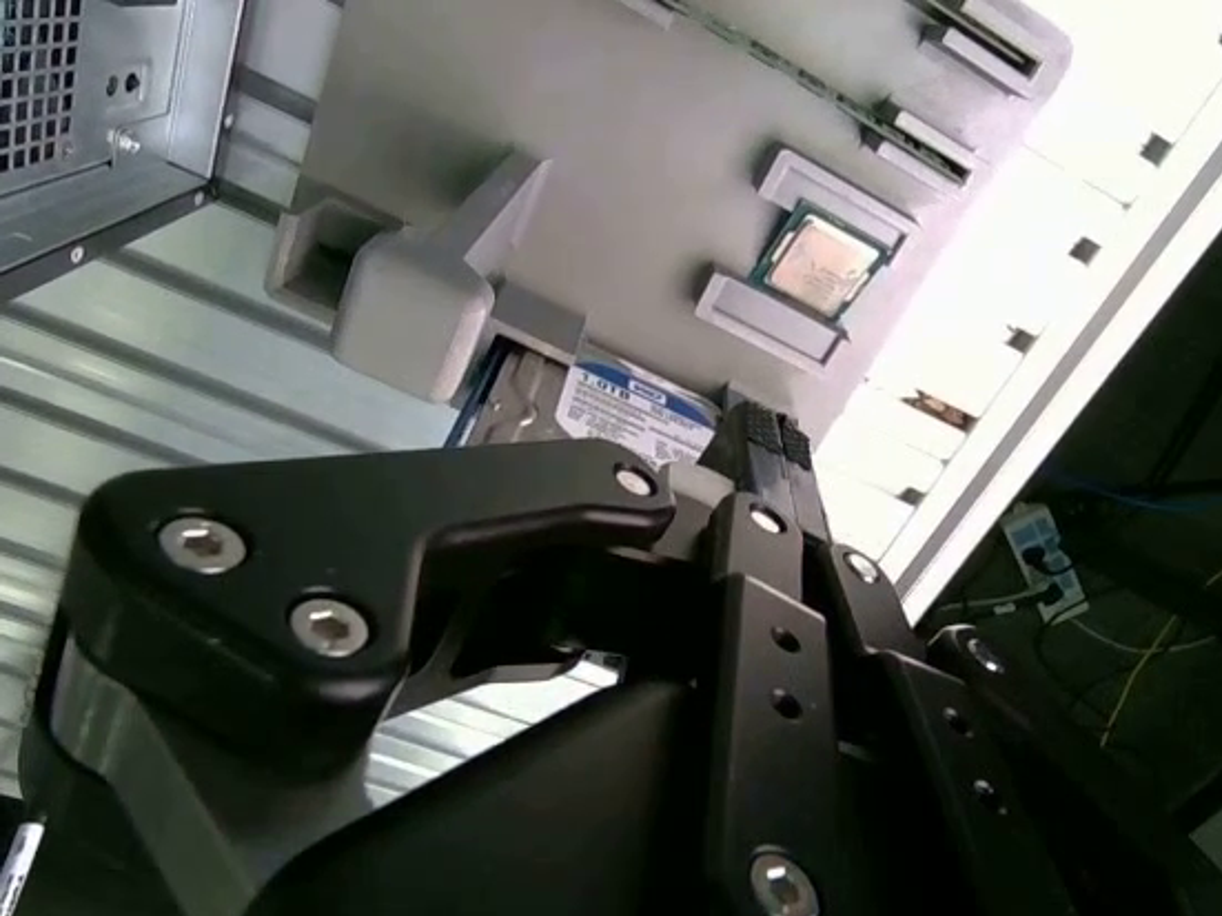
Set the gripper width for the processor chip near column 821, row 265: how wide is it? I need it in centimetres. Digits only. 3.7
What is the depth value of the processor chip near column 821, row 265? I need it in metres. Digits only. 0.316
